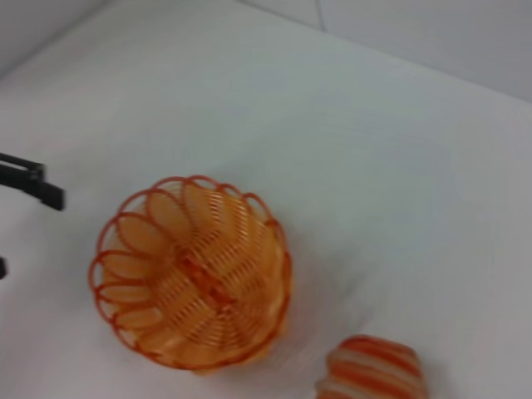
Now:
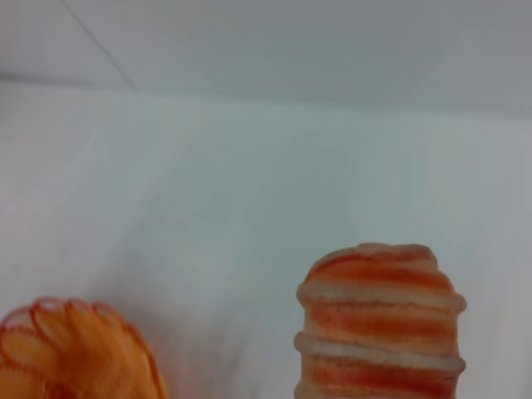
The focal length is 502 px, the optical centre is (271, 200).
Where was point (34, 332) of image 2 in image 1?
[178, 201]
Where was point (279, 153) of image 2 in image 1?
[446, 121]
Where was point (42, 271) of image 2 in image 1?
[191, 156]
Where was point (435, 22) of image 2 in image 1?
out of view
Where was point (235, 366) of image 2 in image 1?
[347, 293]
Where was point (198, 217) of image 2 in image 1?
[346, 155]
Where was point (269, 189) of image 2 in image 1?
[426, 151]
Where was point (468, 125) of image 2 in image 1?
out of view
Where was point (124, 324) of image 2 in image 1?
[264, 219]
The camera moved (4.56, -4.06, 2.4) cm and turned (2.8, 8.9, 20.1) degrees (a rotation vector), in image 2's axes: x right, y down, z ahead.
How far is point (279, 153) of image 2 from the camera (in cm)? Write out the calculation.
Match in image 1: (446, 121)
Lens distortion: small
Corrected for the turn = (446, 121) rotated by (-2.8, -8.9, -20.1) degrees = (331, 108)
Parallax in x = 331 - 279 = 52 px
Pixels from centre = 331 - 271 = 60 px
Depth = (focal length * move right - pixels from centre * move ahead) / parallax = (502 * 4.56 - 60 * 2.4) / 52 = (2289.12 - 144) / 52 = 2145.12 / 52 = 41.3 cm
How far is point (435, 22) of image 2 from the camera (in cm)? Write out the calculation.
Match in image 1: out of view, so can't triangulate
Depth ~ 30.9 cm
